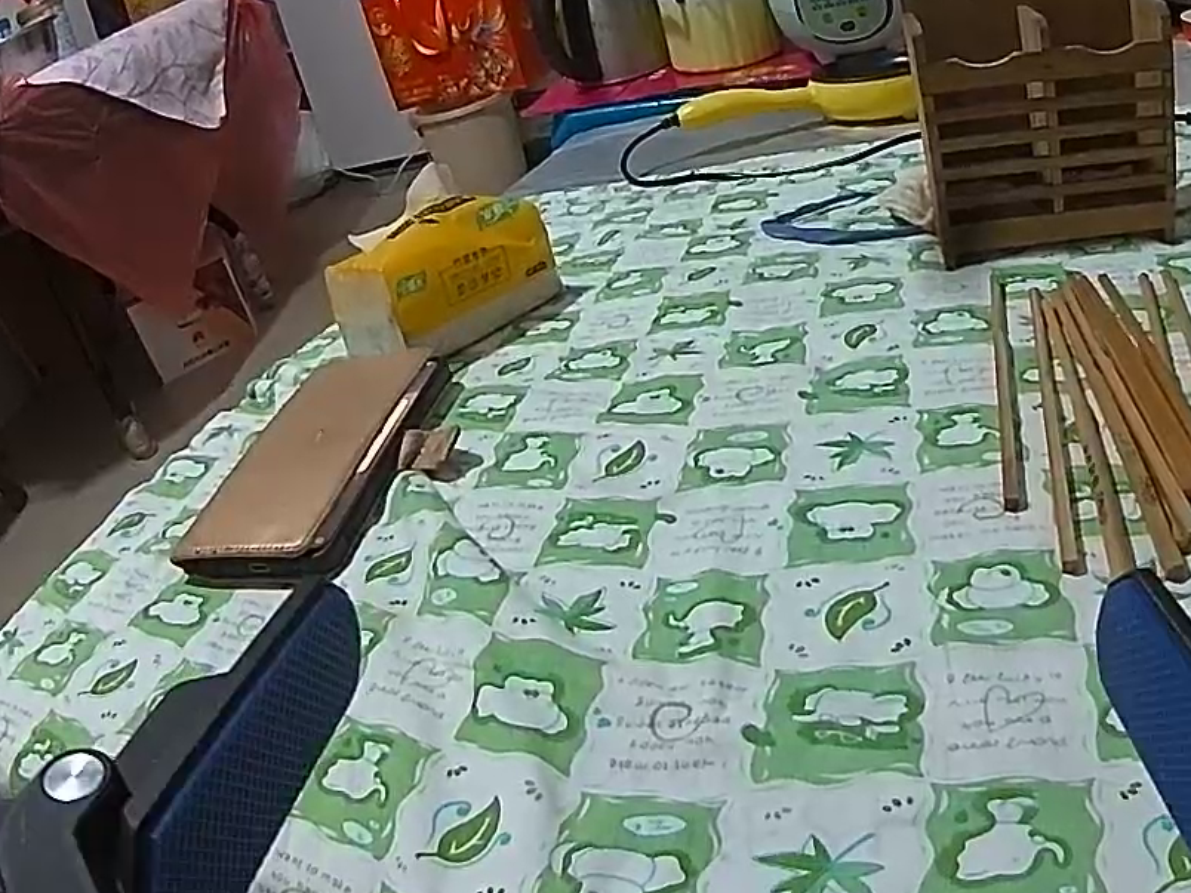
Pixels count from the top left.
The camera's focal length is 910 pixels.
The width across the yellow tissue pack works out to 3.4 inches.
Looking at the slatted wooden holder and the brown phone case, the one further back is the slatted wooden holder.
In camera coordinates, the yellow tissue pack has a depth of 19.7 inches.
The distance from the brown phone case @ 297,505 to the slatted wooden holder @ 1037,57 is 16.4 inches.
